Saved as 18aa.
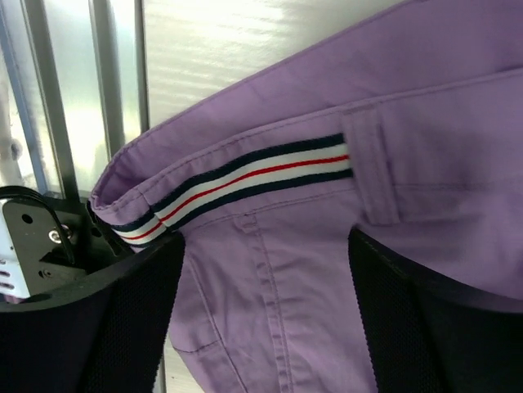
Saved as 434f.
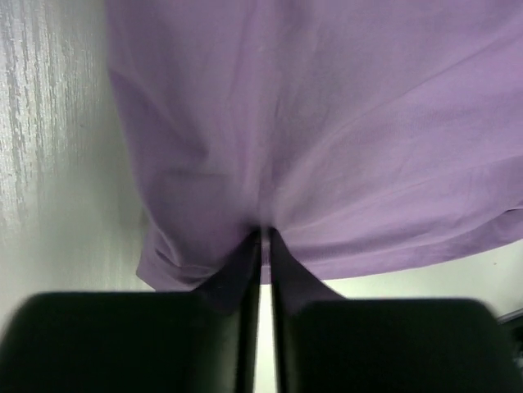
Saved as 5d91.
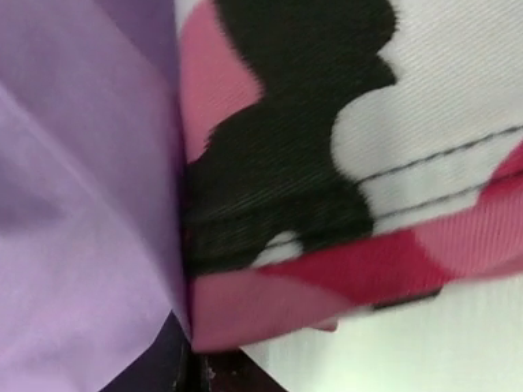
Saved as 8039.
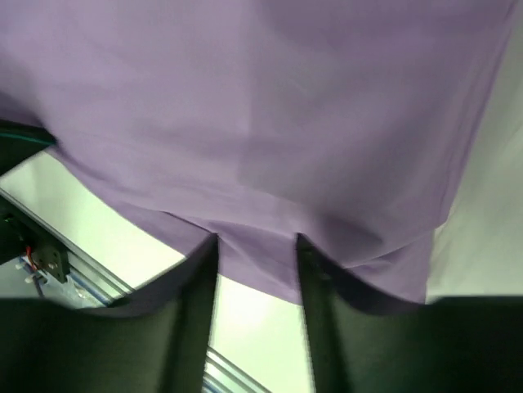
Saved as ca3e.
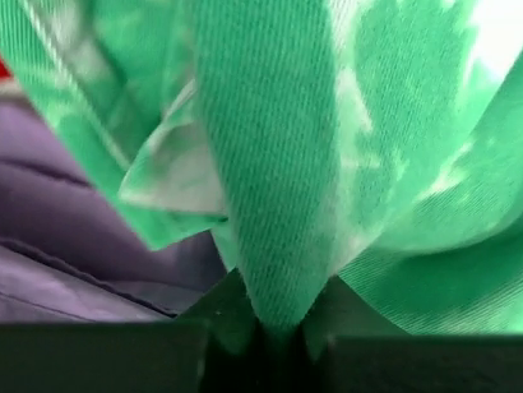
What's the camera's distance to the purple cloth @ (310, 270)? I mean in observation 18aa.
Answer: 6.7 inches
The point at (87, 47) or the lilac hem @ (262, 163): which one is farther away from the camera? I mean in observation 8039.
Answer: the point at (87, 47)
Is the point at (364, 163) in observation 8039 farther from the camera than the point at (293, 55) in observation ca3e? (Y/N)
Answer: Y
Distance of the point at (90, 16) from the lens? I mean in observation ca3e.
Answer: 4.2 inches
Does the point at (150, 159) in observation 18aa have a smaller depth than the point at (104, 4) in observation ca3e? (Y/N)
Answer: N
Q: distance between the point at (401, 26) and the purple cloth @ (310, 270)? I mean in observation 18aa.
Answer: 4.7 inches
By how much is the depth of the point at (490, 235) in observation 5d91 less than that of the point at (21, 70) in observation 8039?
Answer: 5.5 inches
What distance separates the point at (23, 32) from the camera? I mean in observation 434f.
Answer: 3.9 inches
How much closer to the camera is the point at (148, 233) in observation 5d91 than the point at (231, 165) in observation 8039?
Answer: 2.9 inches
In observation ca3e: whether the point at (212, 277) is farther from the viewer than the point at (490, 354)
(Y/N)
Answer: Y
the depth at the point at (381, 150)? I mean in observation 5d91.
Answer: 4.6 inches
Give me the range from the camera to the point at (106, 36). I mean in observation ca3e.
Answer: 4.3 inches
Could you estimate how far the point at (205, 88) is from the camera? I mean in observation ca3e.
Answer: 3.1 inches
